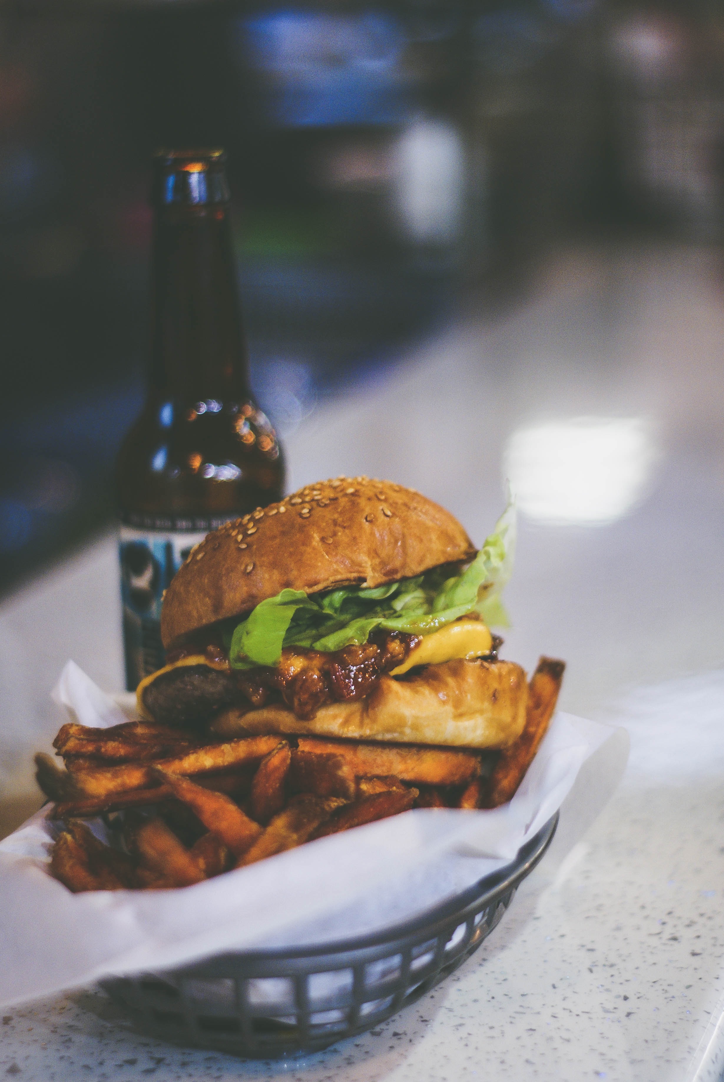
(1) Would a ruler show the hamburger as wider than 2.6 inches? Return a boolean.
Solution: True
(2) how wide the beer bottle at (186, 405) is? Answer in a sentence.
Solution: My estimate is 2.0 inches.
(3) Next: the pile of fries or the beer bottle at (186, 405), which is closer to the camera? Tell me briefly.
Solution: The pile of fries, by the look of it.
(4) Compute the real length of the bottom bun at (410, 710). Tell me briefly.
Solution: Maybe 4.0 inches.
